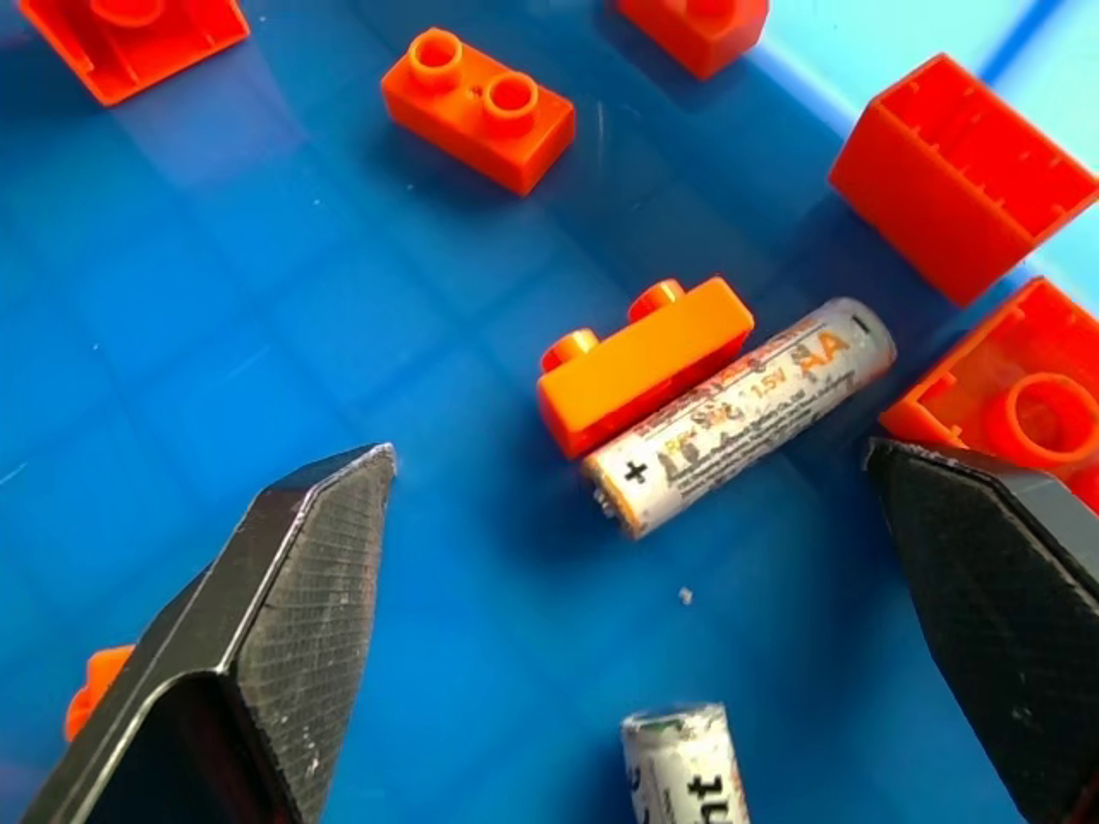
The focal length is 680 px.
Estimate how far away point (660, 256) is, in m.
0.12
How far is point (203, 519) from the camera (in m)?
0.10
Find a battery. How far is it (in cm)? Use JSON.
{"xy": [739, 416], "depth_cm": 9.8}
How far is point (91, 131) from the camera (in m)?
0.13
